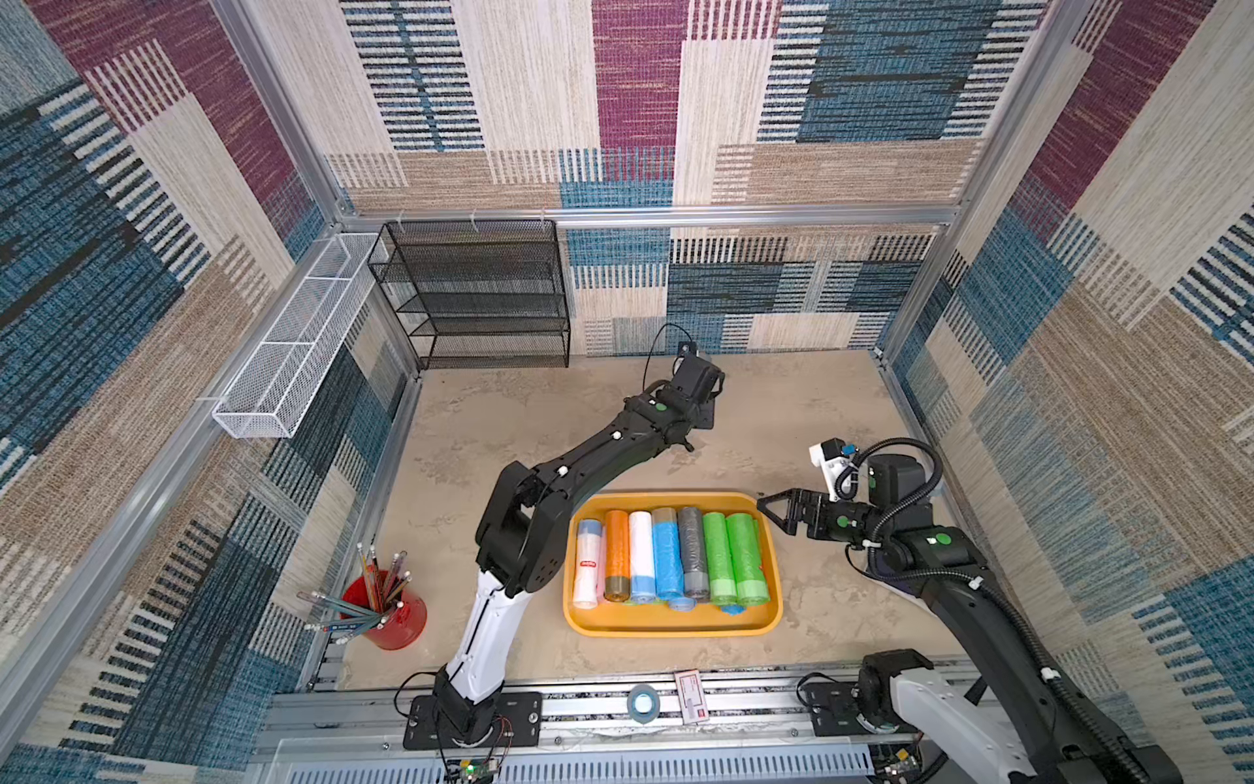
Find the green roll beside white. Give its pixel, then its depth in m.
(722, 577), 0.811 m
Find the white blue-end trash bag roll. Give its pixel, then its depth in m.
(641, 532), 0.861 m
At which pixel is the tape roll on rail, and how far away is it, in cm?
(643, 717), 74.5 cm
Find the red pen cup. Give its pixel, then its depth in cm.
(377, 603), 79.0 cm
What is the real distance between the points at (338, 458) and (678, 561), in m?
0.68
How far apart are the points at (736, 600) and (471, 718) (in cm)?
41.8
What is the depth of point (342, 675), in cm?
79.5
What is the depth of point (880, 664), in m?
0.67
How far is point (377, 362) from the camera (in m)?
1.11
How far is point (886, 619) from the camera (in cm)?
84.3
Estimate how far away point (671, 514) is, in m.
0.88
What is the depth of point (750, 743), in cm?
73.4
